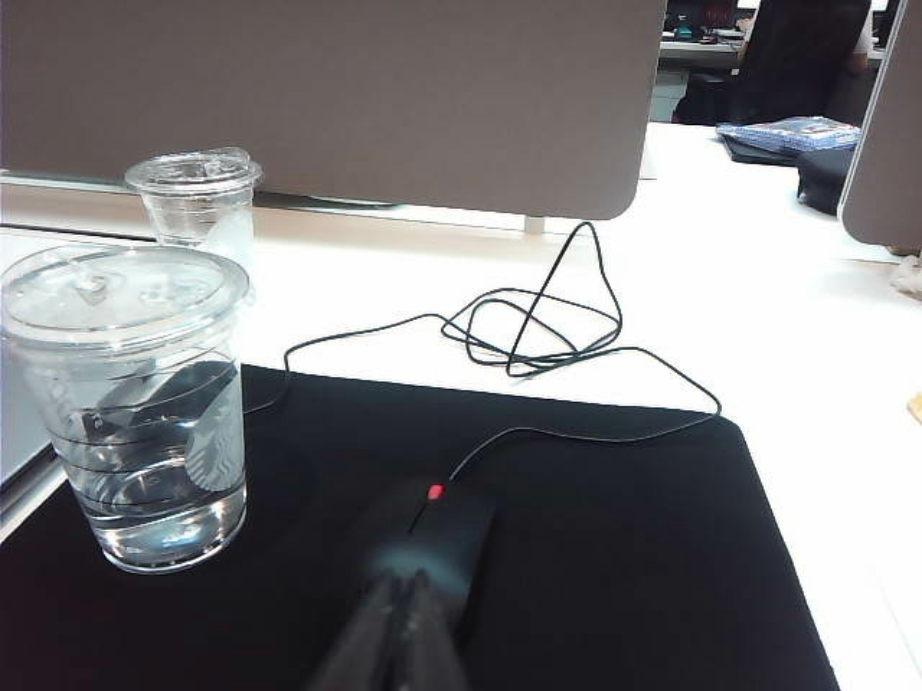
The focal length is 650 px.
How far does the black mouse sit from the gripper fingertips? about 18.8 centimetres
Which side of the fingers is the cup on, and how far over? left 19.3 centimetres
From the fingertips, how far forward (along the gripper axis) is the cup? about 38.3 centimetres
